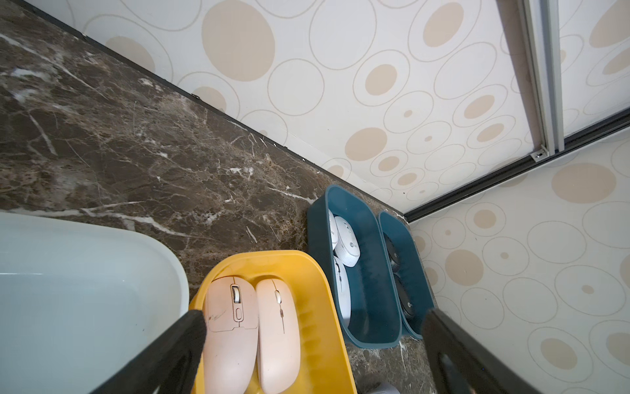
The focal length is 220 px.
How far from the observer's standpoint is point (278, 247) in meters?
0.340

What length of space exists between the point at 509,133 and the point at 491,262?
35.2cm

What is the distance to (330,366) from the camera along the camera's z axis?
0.268m

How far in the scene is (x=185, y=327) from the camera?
3.19 inches

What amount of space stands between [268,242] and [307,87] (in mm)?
268

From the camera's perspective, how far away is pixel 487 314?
0.634 meters

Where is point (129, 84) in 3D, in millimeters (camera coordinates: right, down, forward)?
(-238, -137, 285)

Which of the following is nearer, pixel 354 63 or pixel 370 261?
pixel 354 63

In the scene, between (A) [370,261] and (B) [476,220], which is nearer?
(A) [370,261]

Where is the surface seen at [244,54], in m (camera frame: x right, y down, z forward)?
(-0.106, -0.209, 0.344)

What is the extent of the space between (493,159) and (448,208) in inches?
8.12

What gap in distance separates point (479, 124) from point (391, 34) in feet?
1.109

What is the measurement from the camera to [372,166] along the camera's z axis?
2.008ft

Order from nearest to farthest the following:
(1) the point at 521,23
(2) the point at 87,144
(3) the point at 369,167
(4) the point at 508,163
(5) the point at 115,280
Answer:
(5) the point at 115,280
(2) the point at 87,144
(1) the point at 521,23
(3) the point at 369,167
(4) the point at 508,163

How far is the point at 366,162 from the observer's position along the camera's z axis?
1.952ft

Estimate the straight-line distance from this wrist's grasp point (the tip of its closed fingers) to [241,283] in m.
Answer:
0.174

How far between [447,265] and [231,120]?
0.772m

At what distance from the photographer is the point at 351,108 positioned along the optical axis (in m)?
0.452

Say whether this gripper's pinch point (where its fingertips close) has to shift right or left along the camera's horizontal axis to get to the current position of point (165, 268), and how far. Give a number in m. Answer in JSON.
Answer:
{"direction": "left", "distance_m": 0.119}

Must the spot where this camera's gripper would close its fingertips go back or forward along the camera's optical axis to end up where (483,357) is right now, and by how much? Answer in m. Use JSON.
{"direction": "back", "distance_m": 0.029}

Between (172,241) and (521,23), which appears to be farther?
(521,23)

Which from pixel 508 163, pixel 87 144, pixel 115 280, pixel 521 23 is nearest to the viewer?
pixel 115 280

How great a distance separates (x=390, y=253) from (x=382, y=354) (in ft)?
0.665

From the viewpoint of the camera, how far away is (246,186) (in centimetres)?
34.7

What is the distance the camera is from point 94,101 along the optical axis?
9.72 inches

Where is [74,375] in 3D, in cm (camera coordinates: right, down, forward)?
(-17.3, 12.1, 15.9)

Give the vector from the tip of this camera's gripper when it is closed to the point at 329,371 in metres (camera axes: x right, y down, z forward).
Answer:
(0.021, 0.149, 0.173)
